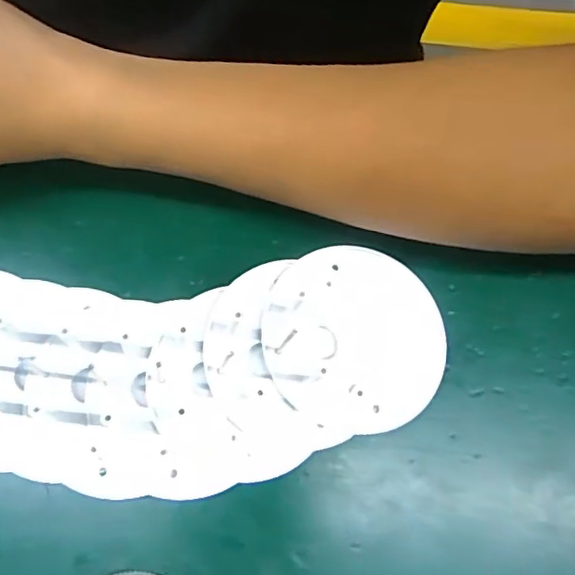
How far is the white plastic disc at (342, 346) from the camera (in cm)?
19.2
